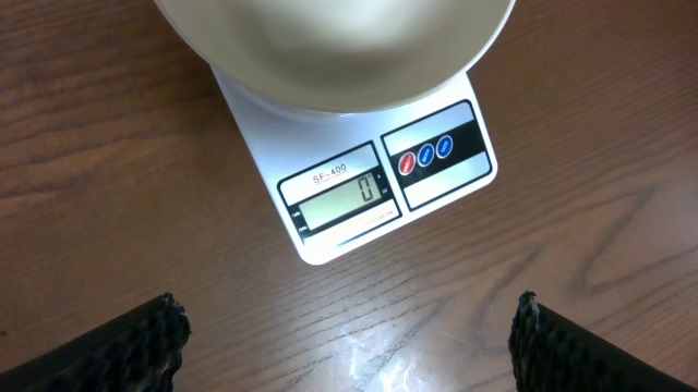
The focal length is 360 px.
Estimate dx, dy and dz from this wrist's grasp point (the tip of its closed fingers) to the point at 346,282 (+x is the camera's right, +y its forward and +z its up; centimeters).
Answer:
(-0.3, 15.5, -2.7)

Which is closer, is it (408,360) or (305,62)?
(305,62)

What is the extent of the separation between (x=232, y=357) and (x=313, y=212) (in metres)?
0.115

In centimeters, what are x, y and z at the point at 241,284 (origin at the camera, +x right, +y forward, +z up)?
(-7.5, 24.0, -6.0)

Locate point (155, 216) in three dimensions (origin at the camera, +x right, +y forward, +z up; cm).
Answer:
(-12.9, 23.1, -1.3)

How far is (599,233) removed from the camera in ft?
0.919

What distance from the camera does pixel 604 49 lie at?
0.914ft

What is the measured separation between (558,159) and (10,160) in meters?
0.378

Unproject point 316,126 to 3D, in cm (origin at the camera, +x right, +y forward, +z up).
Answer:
(-2.2, 22.4, 4.4)

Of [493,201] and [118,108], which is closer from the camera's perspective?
[118,108]

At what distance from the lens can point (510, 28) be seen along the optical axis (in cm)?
26.7

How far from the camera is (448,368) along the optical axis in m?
0.263

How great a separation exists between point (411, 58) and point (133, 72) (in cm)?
17.8

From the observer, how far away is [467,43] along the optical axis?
0.541 ft

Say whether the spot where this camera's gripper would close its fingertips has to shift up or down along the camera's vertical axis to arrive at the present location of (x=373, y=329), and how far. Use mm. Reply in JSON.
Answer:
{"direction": "down", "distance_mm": 62}

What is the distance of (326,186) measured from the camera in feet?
0.749

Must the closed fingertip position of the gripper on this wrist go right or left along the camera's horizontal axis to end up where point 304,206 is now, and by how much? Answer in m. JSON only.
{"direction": "left", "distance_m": 0.029}

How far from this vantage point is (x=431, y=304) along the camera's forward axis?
0.853 feet

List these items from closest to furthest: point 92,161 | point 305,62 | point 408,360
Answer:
1. point 305,62
2. point 92,161
3. point 408,360

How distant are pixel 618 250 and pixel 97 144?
1.284ft

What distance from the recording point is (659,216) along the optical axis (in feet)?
0.946

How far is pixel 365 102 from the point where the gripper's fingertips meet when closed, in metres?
0.092

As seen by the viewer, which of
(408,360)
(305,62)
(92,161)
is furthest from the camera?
(408,360)

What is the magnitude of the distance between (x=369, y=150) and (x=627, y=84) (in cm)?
22.5

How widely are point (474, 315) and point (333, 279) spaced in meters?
0.111

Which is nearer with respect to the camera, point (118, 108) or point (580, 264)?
point (118, 108)

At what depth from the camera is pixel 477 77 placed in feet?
0.863
